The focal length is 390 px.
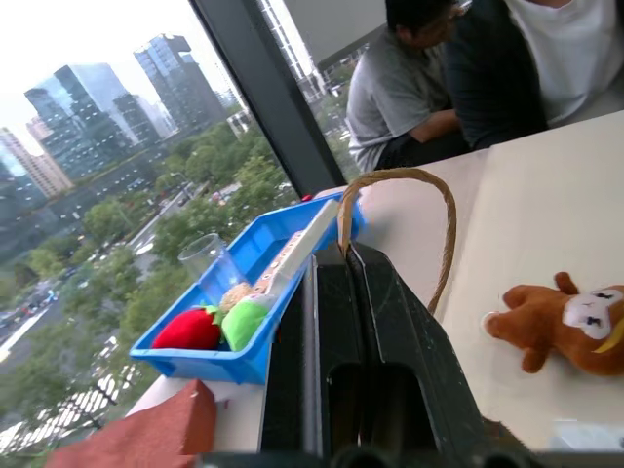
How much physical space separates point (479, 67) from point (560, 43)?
0.561ft

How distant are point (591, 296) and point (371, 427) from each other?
25.8 cm

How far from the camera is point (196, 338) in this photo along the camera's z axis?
1.601 feet

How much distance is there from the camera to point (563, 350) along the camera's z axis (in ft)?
0.863

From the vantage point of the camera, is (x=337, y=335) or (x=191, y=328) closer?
(x=337, y=335)

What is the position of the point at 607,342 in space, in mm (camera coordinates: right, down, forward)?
(183, 65, 237)

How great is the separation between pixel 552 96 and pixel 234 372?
91.3 cm

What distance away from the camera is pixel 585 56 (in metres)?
0.838

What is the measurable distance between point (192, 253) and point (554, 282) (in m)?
0.426

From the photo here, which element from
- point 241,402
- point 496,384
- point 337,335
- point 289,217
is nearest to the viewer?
point 337,335

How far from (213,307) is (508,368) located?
1.212 ft

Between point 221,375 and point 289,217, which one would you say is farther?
point 289,217

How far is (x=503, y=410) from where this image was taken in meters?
0.259

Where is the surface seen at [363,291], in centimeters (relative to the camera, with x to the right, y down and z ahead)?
(0.9, 1.0, 7.3)

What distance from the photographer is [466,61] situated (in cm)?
90.6

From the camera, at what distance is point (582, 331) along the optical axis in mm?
248

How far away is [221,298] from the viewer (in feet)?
1.711

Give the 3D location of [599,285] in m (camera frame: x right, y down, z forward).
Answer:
(0.225, 0.037, 0.301)

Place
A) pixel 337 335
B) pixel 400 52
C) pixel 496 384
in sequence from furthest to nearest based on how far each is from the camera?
1. pixel 400 52
2. pixel 496 384
3. pixel 337 335

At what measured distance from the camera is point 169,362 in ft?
1.615

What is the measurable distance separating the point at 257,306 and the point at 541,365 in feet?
0.939

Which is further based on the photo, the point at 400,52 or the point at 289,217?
the point at 400,52

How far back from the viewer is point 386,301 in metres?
0.070
